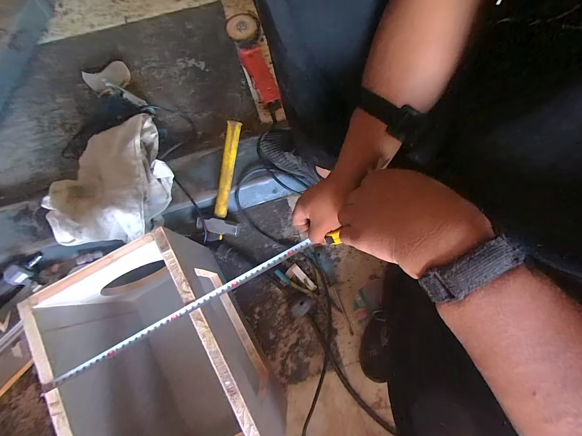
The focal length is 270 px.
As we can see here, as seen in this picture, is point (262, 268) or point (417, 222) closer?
point (417, 222)

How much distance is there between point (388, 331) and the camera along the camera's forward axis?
569 mm

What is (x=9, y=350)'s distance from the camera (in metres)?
0.588

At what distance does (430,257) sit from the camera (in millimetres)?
200

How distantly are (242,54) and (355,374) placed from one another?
893mm

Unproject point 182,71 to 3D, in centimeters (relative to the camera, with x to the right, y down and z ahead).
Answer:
(-33.0, -44.9, 82.3)

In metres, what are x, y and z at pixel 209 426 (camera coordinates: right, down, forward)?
(-0.172, 0.443, 0.571)

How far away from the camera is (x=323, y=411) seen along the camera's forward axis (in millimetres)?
624

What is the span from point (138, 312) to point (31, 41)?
2.897ft

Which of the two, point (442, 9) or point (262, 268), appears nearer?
point (442, 9)

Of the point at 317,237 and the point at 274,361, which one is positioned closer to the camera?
the point at 317,237

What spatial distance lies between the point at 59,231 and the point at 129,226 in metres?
0.162

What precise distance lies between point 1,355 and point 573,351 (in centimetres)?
92.2

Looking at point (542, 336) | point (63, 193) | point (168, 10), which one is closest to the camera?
point (542, 336)

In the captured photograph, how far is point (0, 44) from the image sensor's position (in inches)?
29.81

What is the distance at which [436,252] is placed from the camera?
197mm

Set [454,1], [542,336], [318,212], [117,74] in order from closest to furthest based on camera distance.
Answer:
[542,336], [454,1], [318,212], [117,74]

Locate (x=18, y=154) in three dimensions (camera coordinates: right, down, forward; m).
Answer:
(-0.761, -0.177, 0.751)

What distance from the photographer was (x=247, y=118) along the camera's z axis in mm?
782

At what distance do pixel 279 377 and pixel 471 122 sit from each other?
634 millimetres

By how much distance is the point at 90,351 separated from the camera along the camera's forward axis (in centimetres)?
54.3

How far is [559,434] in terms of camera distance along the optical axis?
15.8cm

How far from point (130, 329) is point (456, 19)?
755 millimetres
